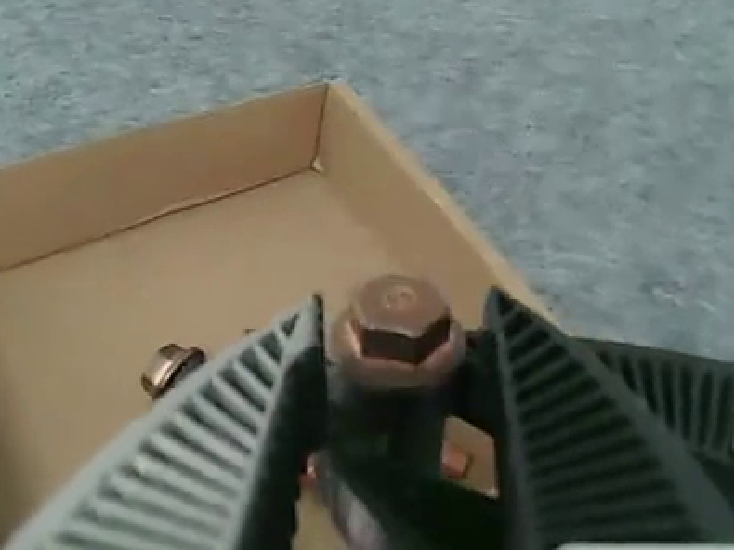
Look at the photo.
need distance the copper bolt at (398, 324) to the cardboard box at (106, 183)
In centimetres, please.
18.1 cm.
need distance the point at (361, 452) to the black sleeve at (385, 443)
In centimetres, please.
0.4 cm.
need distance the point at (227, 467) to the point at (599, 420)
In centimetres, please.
4.1 cm.
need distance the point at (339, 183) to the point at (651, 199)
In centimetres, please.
11.0 cm.
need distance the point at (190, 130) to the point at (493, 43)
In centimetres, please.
14.3 cm.
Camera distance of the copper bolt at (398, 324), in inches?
4.3 in.
